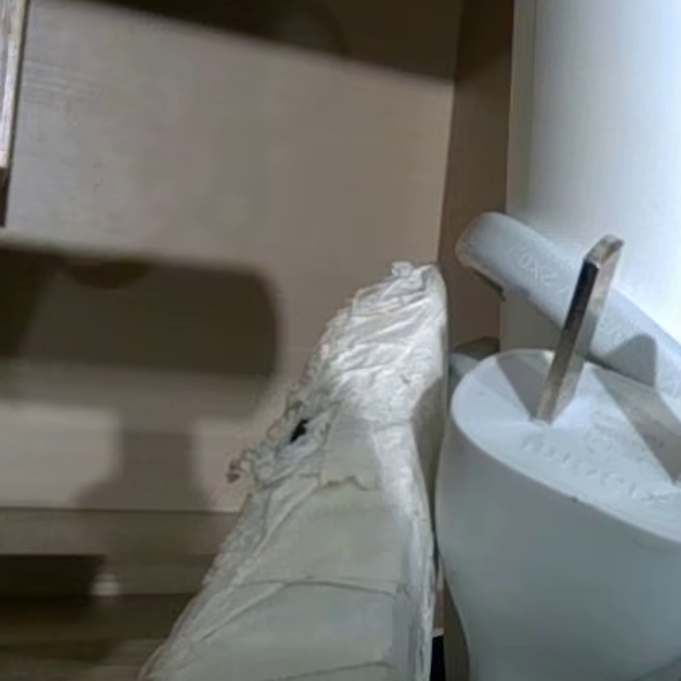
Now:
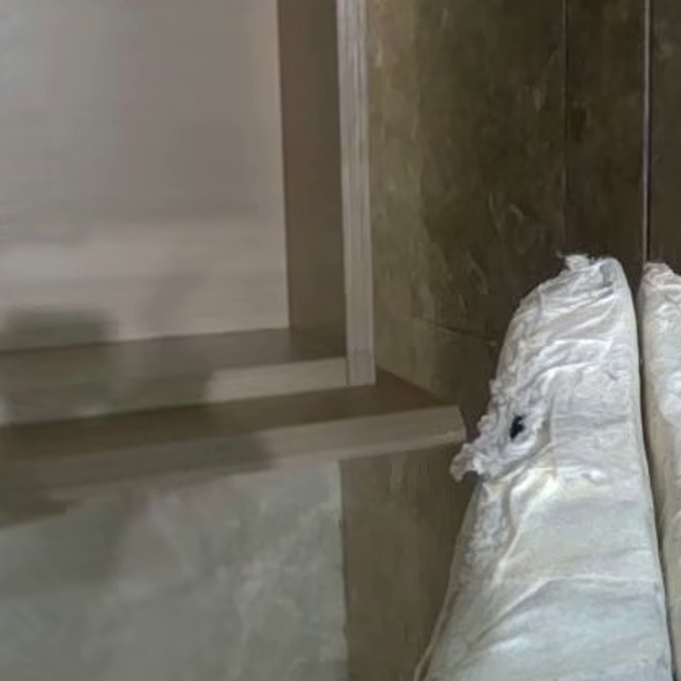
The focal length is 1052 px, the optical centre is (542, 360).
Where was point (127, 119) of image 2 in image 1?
[276, 267]
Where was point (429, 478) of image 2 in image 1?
out of view
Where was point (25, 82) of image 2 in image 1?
[176, 214]
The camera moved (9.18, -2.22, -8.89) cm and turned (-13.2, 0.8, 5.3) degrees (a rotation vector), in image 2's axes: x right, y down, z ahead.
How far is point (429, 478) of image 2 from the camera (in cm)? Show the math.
In image 1: out of view, so can't triangulate
Estimated depth ≈ 86.4 cm
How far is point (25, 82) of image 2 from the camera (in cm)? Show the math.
In image 1: (176, 214)
Lens distortion: small
Without the rotation = (176, 214) rotated by (13.2, -0.8, -5.3) degrees = (113, -8)
Disparity in y = -8 − 82 = -90 px
Pixels from centre = -8 − 360 = -368 px
Depth = (focal length × move down − pixels from centre × move ahead) ÷ disparity = (1052 × (-2.22) − (-368) × (-8.89)) ÷ (-90) = (-2335.44 − 3271.52) ÷ (-90) = -5606.96 ÷ (-90) = 62.3 cm
